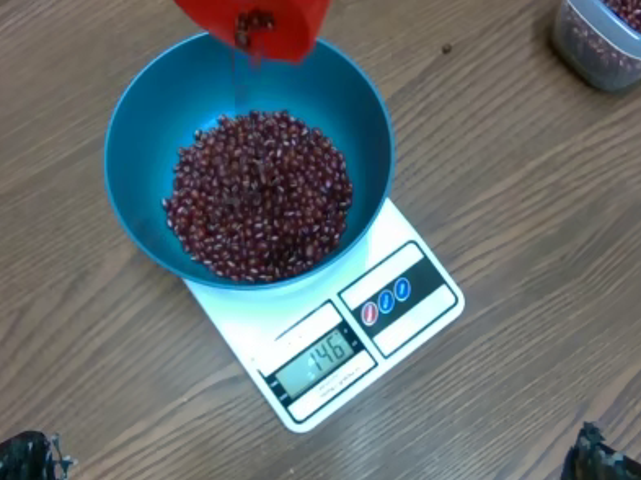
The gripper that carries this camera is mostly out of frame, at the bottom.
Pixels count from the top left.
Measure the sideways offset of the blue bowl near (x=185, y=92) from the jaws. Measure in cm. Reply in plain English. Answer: 8.5 centimeters left.
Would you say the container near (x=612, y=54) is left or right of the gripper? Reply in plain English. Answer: Looks like right.
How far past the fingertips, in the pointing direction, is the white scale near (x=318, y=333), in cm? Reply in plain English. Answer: The white scale near (x=318, y=333): 23.4 centimeters.
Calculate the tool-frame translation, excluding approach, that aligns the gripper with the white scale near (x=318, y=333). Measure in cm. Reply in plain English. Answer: Go 0.3 centimeters right and 12.0 centimeters down.
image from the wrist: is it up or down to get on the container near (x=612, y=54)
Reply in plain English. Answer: Up, in the image.
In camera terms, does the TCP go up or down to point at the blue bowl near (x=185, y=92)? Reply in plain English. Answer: In the picture, up.
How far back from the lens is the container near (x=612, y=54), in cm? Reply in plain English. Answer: Roughly 38.1 centimeters.
